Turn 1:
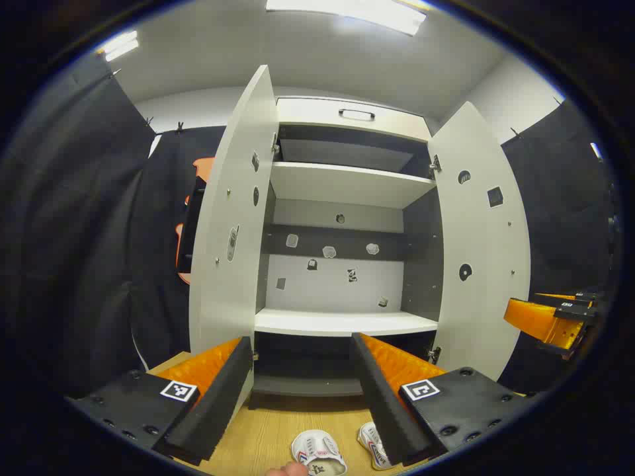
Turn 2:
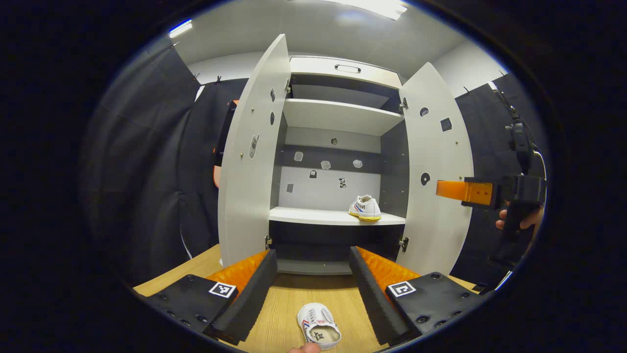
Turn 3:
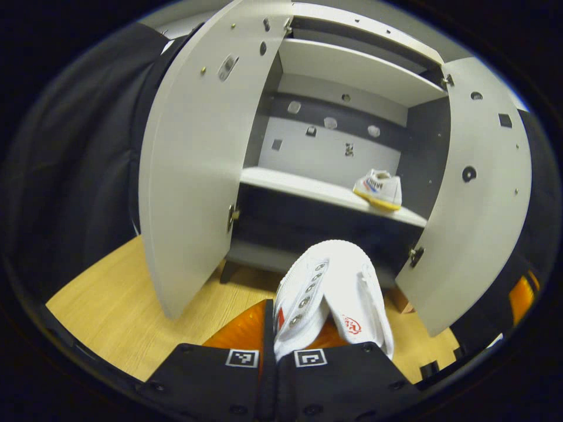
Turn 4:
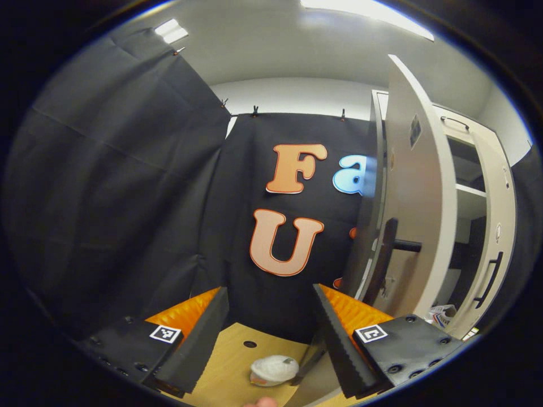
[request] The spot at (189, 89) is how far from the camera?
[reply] 59.9 centimetres
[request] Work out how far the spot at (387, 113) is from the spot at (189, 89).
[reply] 79.1 centimetres
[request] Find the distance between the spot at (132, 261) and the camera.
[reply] 48.6 centimetres
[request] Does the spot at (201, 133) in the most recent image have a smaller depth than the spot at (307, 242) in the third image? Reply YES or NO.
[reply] NO
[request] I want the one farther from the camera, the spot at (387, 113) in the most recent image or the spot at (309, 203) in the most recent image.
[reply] the spot at (309, 203) in the most recent image
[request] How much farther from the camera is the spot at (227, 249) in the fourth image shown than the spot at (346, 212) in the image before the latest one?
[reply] 21.7 centimetres
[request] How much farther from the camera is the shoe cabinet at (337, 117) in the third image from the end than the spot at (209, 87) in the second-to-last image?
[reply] 48.5 centimetres
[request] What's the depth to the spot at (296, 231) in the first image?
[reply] 77.3 centimetres
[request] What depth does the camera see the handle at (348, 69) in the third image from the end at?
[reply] 50.9 centimetres
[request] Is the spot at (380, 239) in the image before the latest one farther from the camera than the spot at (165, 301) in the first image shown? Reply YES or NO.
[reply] NO
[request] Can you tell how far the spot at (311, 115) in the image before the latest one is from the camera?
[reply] 56.8 centimetres
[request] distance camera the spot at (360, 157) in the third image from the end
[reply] 77.8 centimetres
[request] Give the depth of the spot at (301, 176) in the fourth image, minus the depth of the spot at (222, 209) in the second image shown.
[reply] 64.5 centimetres
